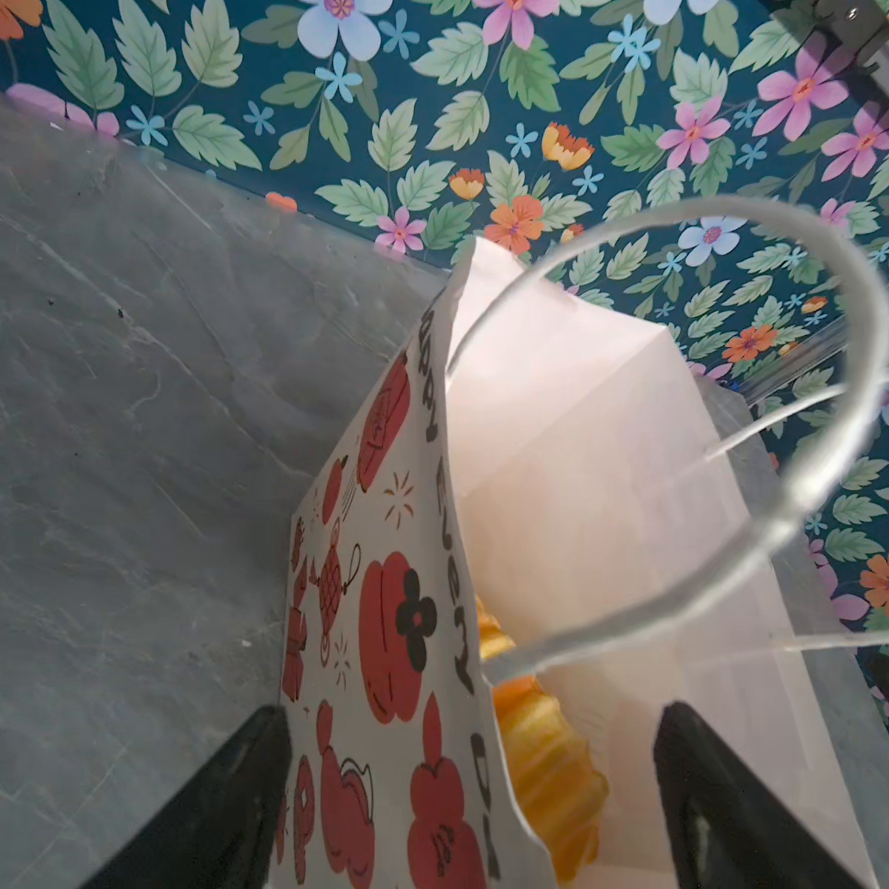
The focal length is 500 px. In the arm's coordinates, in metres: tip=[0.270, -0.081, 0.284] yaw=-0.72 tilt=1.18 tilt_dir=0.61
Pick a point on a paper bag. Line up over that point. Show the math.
Paper bag: at (544, 433)
Where the gripper would land: (232, 818)
Gap right in the picture ≈ 0.102 m
Gap up in the picture ≈ 0.175 m
Picture right, in the arm's axes = (cos(yaw), sin(yaw)) = (cos(-0.72), sin(-0.72)) = (0.752, -0.659)
Picture up, in the arm's axes = (-sin(yaw), cos(yaw)) = (0.659, 0.752)
Move = gap right * picture right + gap up * picture up = 0.102 * (0.752, -0.659) + 0.175 * (0.659, 0.752) = (0.192, 0.064) m
Target = tip + move = (0.270, -0.081) + (0.192, 0.064) = (0.462, -0.017) m
Distance to move = sqrt(0.192^2 + 0.064^2) = 0.202 m
Lined up to begin with (within 0.02 m)? 0.202 >= 0.02, so no
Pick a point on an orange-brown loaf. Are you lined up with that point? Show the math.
Orange-brown loaf: at (559, 788)
Where the gripper would land: (232, 818)
Gap right in the picture ≈ 0.078 m
Gap up in the picture ≈ 0.001 m
Picture right, in the arm's axes = (cos(yaw), sin(yaw)) = (cos(-0.72), sin(-0.72)) = (0.752, -0.659)
Picture up, in the arm's axes = (-sin(yaw), cos(yaw)) = (0.659, 0.752)
Move = gap right * picture right + gap up * picture up = 0.078 * (0.752, -0.659) + 0.001 * (0.659, 0.752) = (0.059, -0.051) m
Target = tip + move = (0.270, -0.081) + (0.059, -0.051) = (0.329, -0.132) m
Distance to move = sqrt(0.059^2 + (-0.051)^2) = 0.078 m
Lined up (within 0.02 m)? 0.078 >= 0.02, so no
